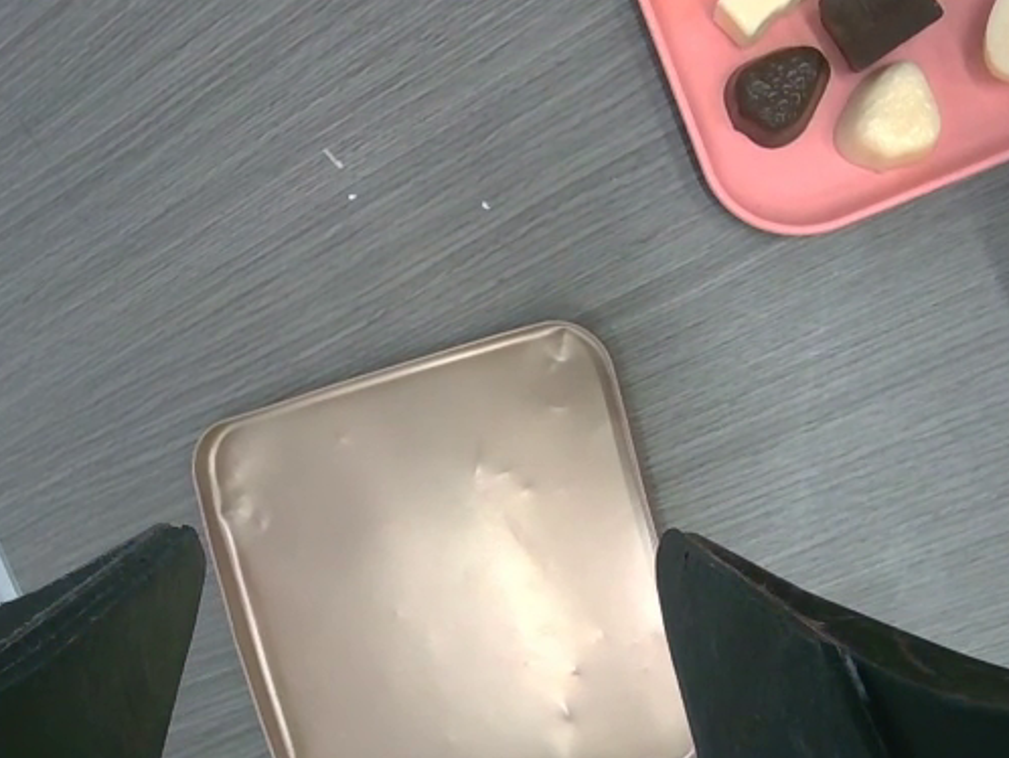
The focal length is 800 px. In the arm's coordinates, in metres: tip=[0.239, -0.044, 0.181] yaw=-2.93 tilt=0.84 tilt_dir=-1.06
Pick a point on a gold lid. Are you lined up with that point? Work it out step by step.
Gold lid: at (444, 582)
Where the gripper would land if lowered straight down: (562, 456)
Gap right in the image ≈ -0.047 m
Gap up in the image ≈ -0.054 m
Image right, in the arm's axes = (cos(yaw), sin(yaw)) = (cos(-2.93), sin(-2.93)) = (-0.978, -0.210)
Image up, in the arm's axes = (-sin(yaw), cos(yaw)) = (0.210, -0.978)
Move = gap right * image right + gap up * image up = -0.047 * (-0.978, -0.210) + (-0.054) * (0.210, -0.978) = (0.035, 0.063) m
New position = tip + move = (0.239, -0.044) + (0.035, 0.063) = (0.274, 0.019) m
Distance to move = sqrt(0.035^2 + 0.063^2) = 0.072 m
Lined up (within 0.02 m)? 0.072 >= 0.02, so no
